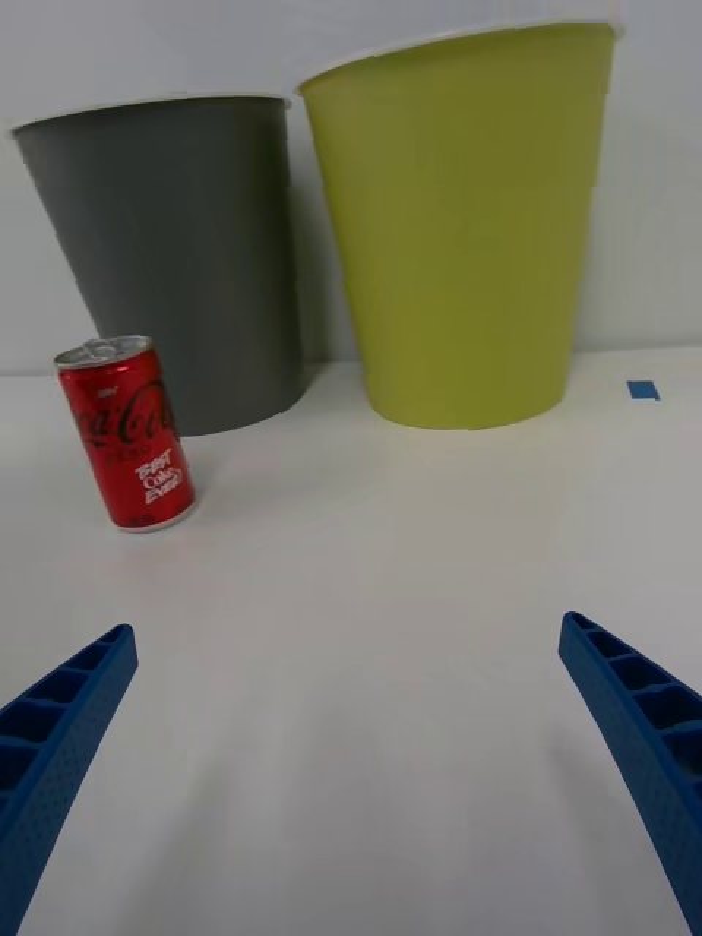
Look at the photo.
The gray bin at pixel <179, 261> to the light green bin at pixel <459, 224>, how far in centimeters?
Answer: About 19.1cm.
How much length does the light green bin at pixel <459, 224> have in centimeters?
Answer: About 23.4cm.
Okay, and how long is the small red can at pixel <127, 435> in centimeters?
Answer: About 11.1cm.
Estimate the small red can at pixel <127, 435>'s real width, not how big it looks in the image. Measure in centimeters.
Answer: About 4.9cm.
Does the light green bin at pixel <459, 224> have a width larger than 30cm? Return a boolean.
Answer: False
